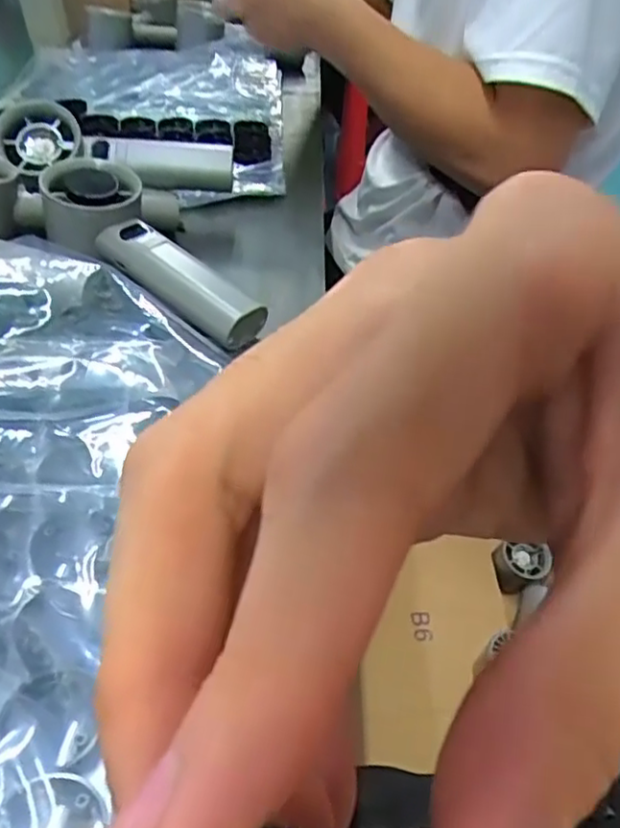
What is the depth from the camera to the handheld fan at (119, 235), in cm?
39.0
